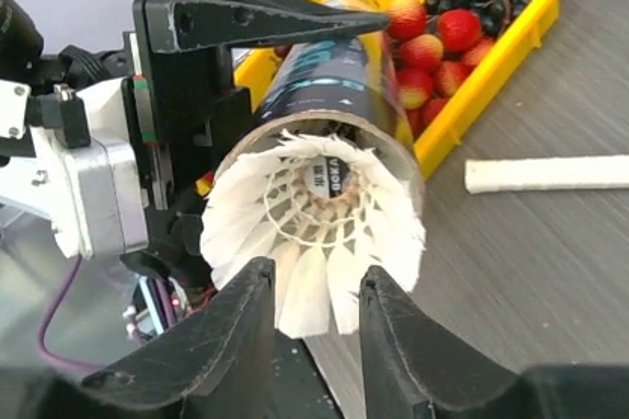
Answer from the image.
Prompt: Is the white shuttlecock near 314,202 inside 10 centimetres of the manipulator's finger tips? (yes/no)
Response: yes

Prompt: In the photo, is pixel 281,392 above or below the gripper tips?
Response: below

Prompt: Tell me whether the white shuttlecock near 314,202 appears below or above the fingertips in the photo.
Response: above

